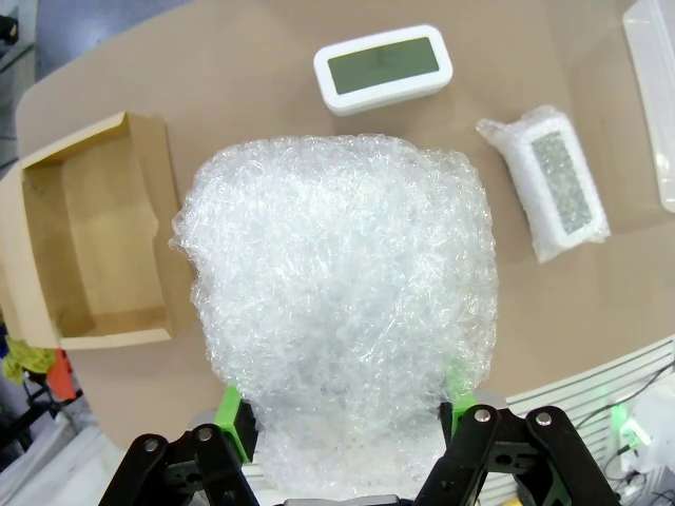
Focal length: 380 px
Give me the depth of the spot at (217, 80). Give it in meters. 0.406 meters.
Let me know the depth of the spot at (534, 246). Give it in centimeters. 41.6 centimeters.
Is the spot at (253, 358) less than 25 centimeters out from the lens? Yes.
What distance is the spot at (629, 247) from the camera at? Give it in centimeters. 41.5 centimeters.
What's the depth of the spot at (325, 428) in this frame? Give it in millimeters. 120 millimeters.
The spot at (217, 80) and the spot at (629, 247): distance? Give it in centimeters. 57.0 centimeters.
